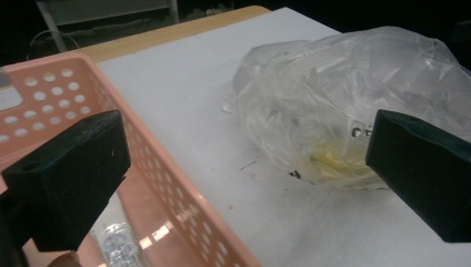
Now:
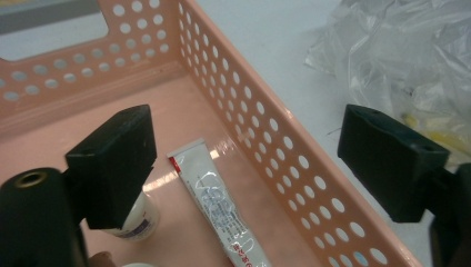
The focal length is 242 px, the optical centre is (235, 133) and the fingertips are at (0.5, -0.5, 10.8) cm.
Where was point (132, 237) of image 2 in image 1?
out of view
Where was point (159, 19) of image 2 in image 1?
[75, 86]
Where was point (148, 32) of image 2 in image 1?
[65, 98]
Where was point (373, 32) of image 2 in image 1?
[258, 78]
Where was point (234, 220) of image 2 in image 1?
[134, 262]
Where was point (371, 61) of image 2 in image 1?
[262, 101]
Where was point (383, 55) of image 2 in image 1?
[269, 95]
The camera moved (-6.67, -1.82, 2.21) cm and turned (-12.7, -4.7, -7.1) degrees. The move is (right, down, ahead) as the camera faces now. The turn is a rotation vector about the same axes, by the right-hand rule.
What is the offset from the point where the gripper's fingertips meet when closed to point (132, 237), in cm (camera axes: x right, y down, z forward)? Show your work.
Same point in image 1: out of view, so can't triangulate
Depth ≈ 15.7 cm
Right of the camera = (x - centre x) × depth / focal length = (132 - 235) × 15.7 / 242 = -6.7 cm
Down from the camera = (y - centre y) × depth / focal length = (237 - 133) × 15.7 / 242 = 6.7 cm
Offset = (right, down, depth) - fingertips = (-6.7, 6.7, 15.7) - (0.5, -0.5, 10.8) = (-7.2, 7.2, 4.9) cm
If I closed now, would that point be between the fingertips? no
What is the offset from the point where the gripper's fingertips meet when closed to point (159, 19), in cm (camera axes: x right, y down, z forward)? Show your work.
Same point in image 1: (75, 86)
Lens distortion: small
With the camera's turn undone = (75, 86) rotated by (12.7, 4.7, 7.1) degrees = (101, 11)
Shift in x = 101 - 159 = -58 px
Pixels from centre = 101 - 235 = -134 px
Depth = (focal length × move right - pixels from centre × move ahead) / shift = (242 × (-6.67) - (-134) × 2.21) / (-58) = (-1614.14 - (-296.14)) / (-58) = -1318 / (-58) = 22.7 cm
Right of the camera ≈ -7.2 cm
Down from the camera ≈ -10.8 cm
Offset = (right, down, depth) - fingertips = (-7.2, -10.8, 22.7) - (0.5, -0.5, 10.8) = (-7.7, -10.3, 11.9) cm
If I closed now, would that point be between the fingertips? no
